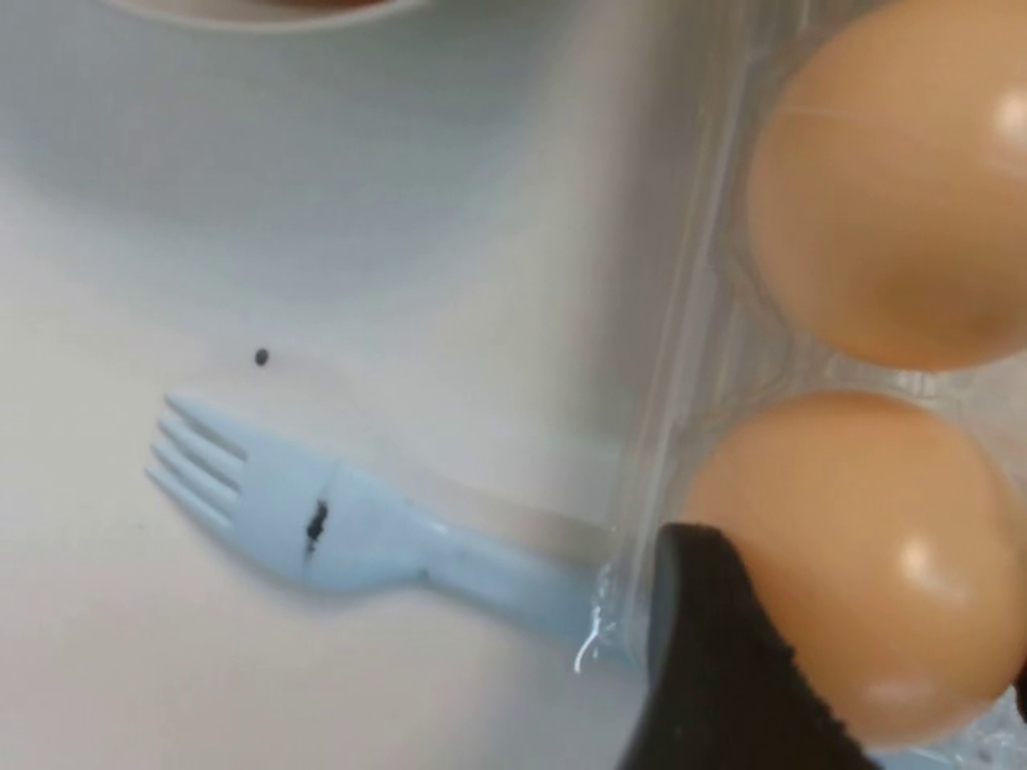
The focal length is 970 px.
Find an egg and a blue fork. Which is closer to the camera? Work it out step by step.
Egg: pixel (875, 528), depth ≈ 11.2 cm
Blue fork: pixel (318, 522), depth ≈ 17.8 cm
Depths: 11.2 < 17.8
Closer to the camera: egg
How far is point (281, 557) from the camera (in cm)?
18.4
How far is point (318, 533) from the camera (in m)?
0.18
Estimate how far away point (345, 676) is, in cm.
19.8
